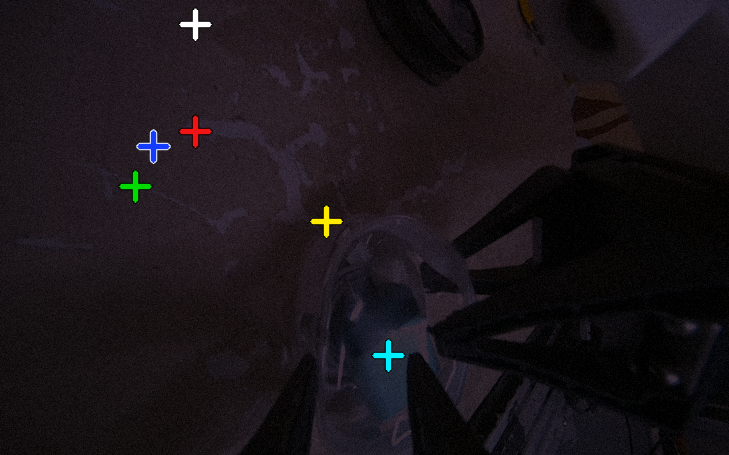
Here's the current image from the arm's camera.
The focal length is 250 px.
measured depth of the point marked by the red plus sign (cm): 11.4
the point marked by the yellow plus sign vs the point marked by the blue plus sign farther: point marked by the yellow plus sign
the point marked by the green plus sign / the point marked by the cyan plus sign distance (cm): 12.1
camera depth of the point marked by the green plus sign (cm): 9.9
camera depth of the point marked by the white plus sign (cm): 11.9
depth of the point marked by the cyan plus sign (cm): 11.1
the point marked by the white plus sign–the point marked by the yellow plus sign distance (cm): 10.7
